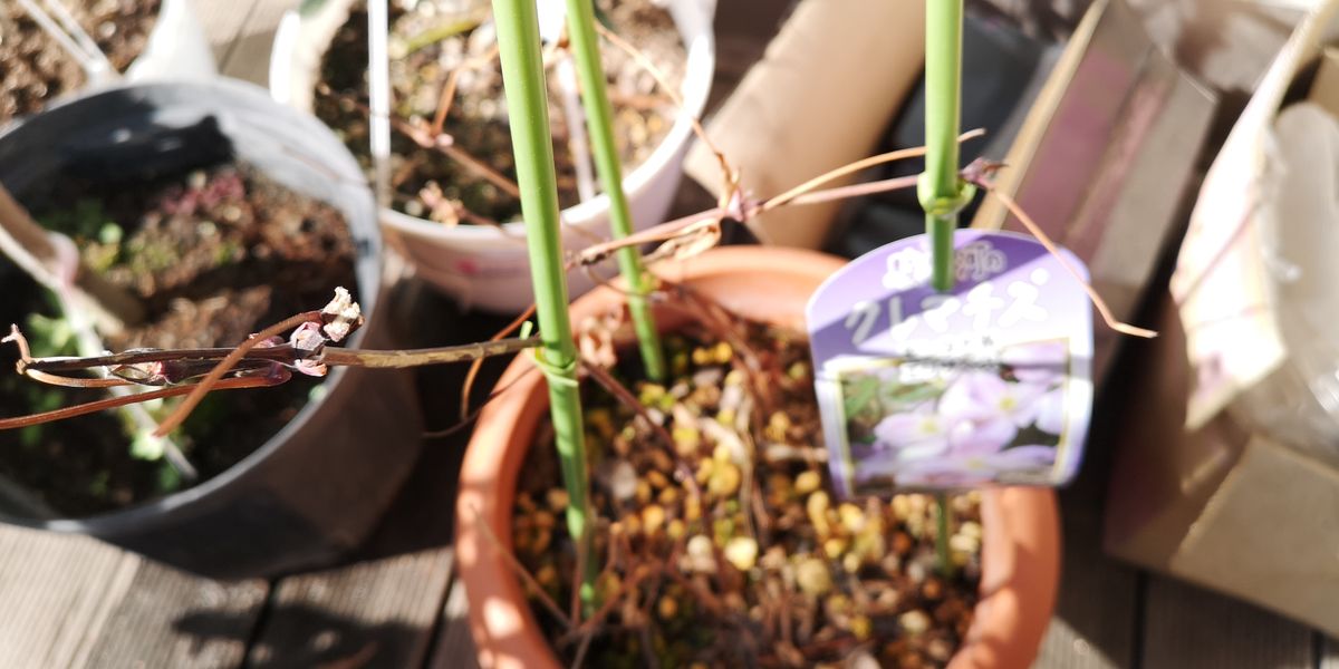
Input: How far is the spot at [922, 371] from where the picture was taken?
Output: ~42.0 cm
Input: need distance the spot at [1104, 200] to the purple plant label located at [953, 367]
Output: ~22.9 cm
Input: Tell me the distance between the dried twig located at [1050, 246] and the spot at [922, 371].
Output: ~5.9 cm
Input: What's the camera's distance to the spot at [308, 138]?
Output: ~58.3 cm
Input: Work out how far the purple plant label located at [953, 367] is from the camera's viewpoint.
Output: ~41.6 cm
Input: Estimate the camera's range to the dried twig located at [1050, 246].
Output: ~38.1 cm
